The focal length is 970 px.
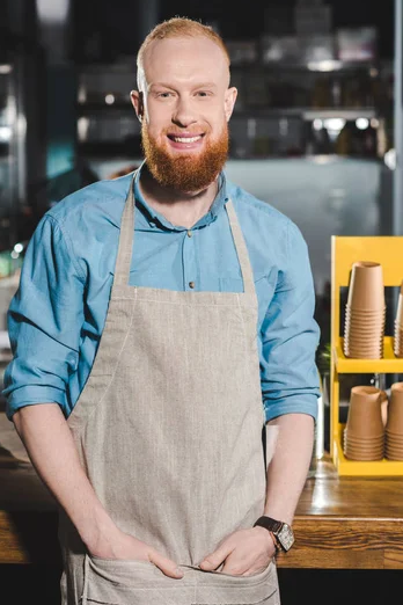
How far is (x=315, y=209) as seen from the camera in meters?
7.54

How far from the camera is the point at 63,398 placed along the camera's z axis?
1.58 m

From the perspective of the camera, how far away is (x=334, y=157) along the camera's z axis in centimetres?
710

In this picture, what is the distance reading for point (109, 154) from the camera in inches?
281

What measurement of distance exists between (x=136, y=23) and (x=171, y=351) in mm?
6250

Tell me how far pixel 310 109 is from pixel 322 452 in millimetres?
5122

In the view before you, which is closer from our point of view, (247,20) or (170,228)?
(170,228)

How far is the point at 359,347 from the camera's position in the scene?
218 cm

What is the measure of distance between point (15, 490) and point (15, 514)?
0.15m

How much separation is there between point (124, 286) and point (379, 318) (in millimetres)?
800

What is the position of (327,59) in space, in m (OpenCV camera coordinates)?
(0.92, -1.77, 7.09)

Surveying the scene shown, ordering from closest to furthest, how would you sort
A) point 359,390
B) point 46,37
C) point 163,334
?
point 163,334
point 359,390
point 46,37

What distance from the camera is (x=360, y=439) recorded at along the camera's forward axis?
2181 millimetres

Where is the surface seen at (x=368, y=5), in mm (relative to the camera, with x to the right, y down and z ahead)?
(1260, -2237, 7306)

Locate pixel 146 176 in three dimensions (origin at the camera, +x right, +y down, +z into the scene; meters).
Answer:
(-0.09, -0.22, 1.67)

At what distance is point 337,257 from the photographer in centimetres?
226

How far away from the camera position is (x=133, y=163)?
280 inches

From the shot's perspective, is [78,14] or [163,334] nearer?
[163,334]

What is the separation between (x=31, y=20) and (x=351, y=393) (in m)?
5.48

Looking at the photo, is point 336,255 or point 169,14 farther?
point 169,14

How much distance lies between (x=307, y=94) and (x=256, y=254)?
574 cm

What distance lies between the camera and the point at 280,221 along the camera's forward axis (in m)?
1.70

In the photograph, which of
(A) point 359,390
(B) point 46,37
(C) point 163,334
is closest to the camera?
(C) point 163,334
